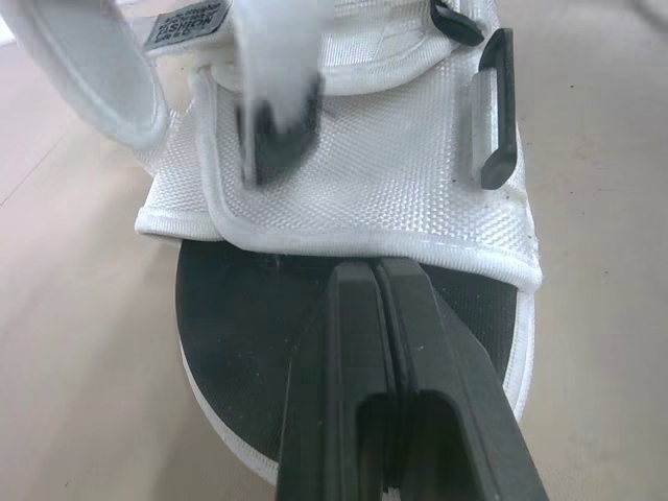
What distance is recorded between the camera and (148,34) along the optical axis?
121 millimetres

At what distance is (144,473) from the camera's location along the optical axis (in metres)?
0.104

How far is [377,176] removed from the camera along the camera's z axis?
0.109 meters

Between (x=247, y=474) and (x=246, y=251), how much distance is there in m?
0.055

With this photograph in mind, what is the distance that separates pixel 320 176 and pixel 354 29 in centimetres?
5.7

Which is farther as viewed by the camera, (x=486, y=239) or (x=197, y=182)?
(x=197, y=182)

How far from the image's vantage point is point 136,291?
0.499 ft

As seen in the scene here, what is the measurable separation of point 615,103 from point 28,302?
0.250 m

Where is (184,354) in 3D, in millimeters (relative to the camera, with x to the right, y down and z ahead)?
(-43, 29, 116)

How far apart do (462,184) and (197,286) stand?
7.9 cm

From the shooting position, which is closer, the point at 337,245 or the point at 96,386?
the point at 337,245

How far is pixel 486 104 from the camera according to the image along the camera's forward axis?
0.344 feet

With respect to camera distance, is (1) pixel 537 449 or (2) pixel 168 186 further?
(2) pixel 168 186

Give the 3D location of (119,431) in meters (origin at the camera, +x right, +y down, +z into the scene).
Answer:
(-0.061, 0.051, 0.115)

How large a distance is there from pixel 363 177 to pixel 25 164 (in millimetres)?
259

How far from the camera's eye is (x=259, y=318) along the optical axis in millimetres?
107

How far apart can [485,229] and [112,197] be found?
0.617 ft

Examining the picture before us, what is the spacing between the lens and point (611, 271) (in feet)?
0.365

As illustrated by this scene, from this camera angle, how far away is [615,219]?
0.405 ft

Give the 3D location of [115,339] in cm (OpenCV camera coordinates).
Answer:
(-7.5, 3.0, 13.9)

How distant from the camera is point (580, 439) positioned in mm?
87
